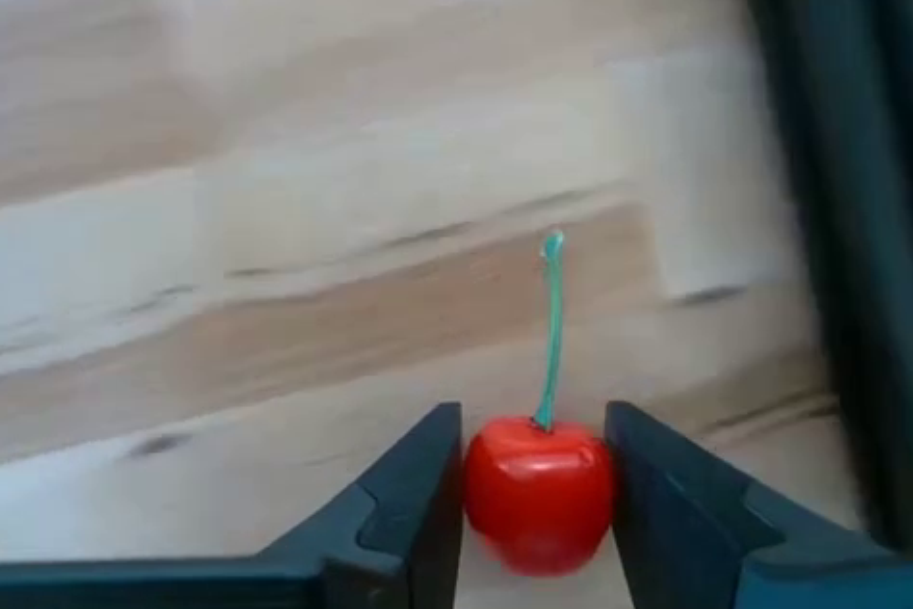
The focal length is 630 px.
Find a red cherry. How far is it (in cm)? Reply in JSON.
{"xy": [540, 482], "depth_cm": 9.5}
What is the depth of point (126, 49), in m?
0.112
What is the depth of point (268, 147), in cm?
11.4
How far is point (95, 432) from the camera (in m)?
0.114
